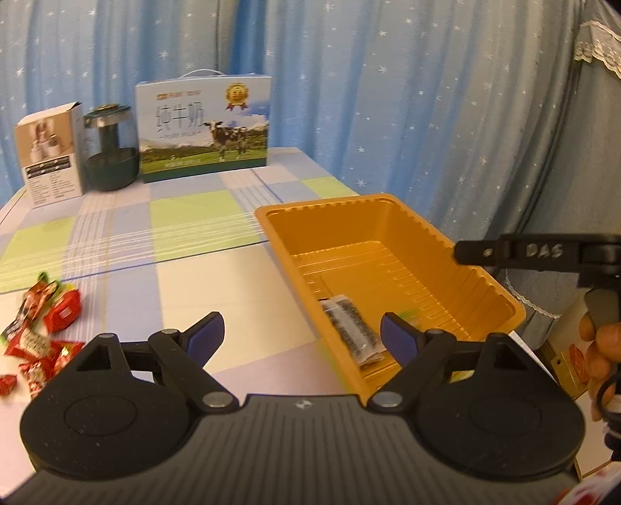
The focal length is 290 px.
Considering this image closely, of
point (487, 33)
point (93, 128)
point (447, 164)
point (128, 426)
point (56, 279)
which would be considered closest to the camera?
point (128, 426)

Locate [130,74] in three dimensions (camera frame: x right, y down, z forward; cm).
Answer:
(-49.1, -48.7, 60.8)

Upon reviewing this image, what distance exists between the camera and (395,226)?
16.04 inches

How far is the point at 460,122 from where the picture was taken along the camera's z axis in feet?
2.794

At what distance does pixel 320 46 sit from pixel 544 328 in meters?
1.376

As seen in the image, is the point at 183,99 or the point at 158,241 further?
the point at 183,99

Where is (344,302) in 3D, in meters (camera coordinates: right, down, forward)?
(0.043, 0.059, 0.300)

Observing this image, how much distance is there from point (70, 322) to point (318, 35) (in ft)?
2.689

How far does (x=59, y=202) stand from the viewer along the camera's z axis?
1.428 ft

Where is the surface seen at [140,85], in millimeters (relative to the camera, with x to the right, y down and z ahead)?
(-300, -296, 415)

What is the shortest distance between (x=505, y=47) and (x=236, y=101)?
928mm

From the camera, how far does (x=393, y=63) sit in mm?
691

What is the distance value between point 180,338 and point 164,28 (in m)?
0.883

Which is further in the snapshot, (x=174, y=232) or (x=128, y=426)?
(x=174, y=232)

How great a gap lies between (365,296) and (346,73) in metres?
0.655

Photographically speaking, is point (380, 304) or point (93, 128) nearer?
point (380, 304)

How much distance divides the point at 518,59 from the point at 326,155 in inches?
31.52

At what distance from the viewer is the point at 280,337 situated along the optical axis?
11.04 inches

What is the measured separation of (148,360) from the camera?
3.25 inches

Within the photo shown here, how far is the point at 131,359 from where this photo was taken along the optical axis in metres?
0.082

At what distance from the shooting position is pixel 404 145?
2.935 ft

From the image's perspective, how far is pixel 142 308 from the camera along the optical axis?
28.2cm

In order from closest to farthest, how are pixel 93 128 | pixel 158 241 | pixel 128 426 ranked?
pixel 128 426, pixel 158 241, pixel 93 128
